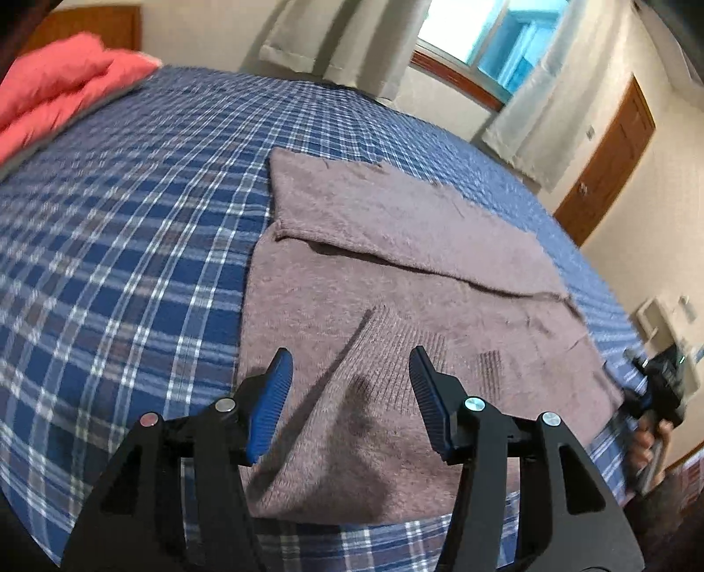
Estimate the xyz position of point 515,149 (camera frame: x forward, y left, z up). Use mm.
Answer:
(1110, -844, 707)

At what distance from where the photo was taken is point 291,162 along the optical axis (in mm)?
287

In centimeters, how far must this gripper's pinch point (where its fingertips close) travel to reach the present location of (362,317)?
4.4

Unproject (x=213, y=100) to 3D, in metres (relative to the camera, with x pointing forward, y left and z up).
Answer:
(0.415, 0.294, 0.385)

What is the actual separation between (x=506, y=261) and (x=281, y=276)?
290 millimetres

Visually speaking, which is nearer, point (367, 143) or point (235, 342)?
point (235, 342)

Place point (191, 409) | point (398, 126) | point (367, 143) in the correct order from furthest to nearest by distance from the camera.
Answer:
point (398, 126), point (367, 143), point (191, 409)

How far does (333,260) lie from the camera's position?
198mm

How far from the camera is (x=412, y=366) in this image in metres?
0.117

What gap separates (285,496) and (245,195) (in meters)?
0.234

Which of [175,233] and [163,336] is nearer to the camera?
[163,336]

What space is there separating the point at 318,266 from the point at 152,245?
0.125 meters

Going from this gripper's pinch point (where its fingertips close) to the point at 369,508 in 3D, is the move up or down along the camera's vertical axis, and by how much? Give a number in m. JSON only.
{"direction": "down", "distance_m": 0.067}

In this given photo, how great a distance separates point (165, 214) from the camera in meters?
0.177

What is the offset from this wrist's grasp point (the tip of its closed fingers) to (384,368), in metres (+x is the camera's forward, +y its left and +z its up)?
(0.016, -0.017, -0.012)

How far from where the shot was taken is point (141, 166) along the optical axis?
0.206m

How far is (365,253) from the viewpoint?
0.215 meters

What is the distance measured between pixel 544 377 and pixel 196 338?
27.9 cm

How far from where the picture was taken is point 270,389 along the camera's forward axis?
0.285 ft

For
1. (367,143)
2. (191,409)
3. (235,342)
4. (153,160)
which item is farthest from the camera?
(367,143)

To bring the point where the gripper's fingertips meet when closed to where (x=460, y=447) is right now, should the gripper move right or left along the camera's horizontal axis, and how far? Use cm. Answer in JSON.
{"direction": "right", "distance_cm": 3.0}

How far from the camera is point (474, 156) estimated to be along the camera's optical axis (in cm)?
91.7

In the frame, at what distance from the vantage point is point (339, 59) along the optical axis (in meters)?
0.789

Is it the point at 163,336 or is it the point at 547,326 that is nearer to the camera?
the point at 163,336

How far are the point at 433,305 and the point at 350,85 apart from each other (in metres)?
1.093

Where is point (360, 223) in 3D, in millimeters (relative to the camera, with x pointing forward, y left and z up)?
(241, -6, 55)

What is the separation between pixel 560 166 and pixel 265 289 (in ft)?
6.356
